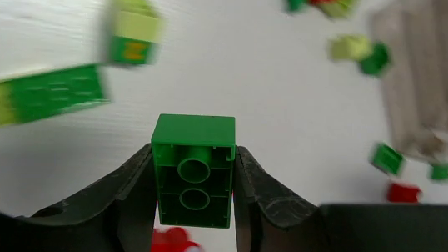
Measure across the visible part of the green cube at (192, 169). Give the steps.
Actual size ≈ 4.9 cm
Opposite edges: (190, 225), (194, 115)
Apparent size = √((194 - 190)² + (225 - 115)²) = 110 px
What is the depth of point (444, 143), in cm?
46.4
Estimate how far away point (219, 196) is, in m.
0.13
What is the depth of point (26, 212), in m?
0.26
